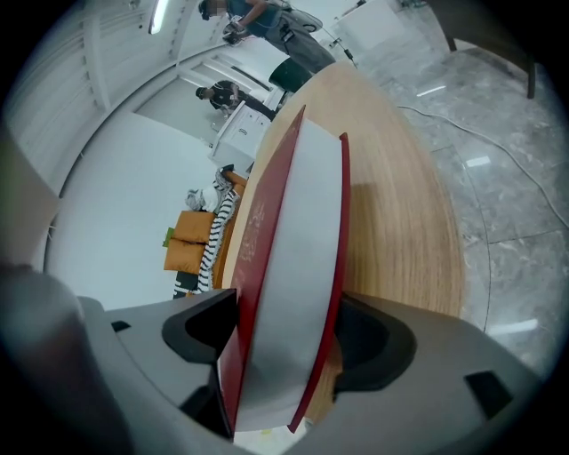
How much distance separates the camera from the book at 292,266? In centimeters, please. Answer in JSON.
Answer: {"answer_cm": 6.1}
Check which of the spot at 249,106 and the spot at 186,243 is farther from the camera. Answer in JSON.
Answer: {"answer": "spot at 249,106"}
For the spot at 197,121 and the spot at 276,213, whose distance to the camera is larger? Answer in JSON.
Answer: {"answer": "spot at 197,121"}
What's the additional depth of the spot at 216,283 compared with the spot at 335,297? In centimeters, please. Answer in JSON.
Answer: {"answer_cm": 99.4}
Give the depth of the spot at 218,212 relative to the camera. In centimeters, please. Answer in JSON.
Answer: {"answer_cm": 148.2}
